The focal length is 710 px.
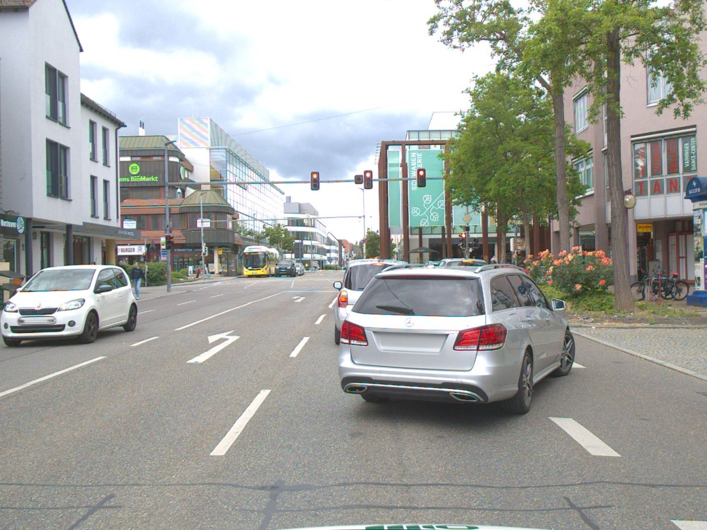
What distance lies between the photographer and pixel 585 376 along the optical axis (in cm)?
973

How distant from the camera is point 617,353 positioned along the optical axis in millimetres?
12392

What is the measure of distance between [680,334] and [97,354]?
1165cm

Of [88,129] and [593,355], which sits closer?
[593,355]

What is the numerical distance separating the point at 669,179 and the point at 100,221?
32362mm

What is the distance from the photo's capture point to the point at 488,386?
20.9 ft

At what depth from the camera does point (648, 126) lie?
34.5 m

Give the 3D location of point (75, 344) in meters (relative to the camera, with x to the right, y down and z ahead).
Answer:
(-5.31, 1.44, 13.92)

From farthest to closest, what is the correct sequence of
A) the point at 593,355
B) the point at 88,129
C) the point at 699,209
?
1. the point at 88,129
2. the point at 699,209
3. the point at 593,355

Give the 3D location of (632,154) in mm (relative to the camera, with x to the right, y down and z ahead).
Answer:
(14046, -5308, 35248)

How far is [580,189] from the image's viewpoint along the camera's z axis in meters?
34.2

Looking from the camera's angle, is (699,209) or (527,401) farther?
(699,209)

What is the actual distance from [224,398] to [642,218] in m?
33.1

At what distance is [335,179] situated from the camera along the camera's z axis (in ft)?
134

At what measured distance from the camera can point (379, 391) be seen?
267 inches

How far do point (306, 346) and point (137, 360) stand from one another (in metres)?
3.14

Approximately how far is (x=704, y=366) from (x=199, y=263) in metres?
73.1

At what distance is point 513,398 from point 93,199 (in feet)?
135

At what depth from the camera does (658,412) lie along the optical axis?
7.37 metres

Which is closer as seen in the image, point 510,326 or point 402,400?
point 510,326

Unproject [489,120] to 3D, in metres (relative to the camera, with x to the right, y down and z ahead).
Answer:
(5.61, -5.67, 29.10)

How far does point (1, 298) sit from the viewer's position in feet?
84.7

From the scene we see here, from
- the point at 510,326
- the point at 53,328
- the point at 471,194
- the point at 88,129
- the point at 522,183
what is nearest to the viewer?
the point at 510,326
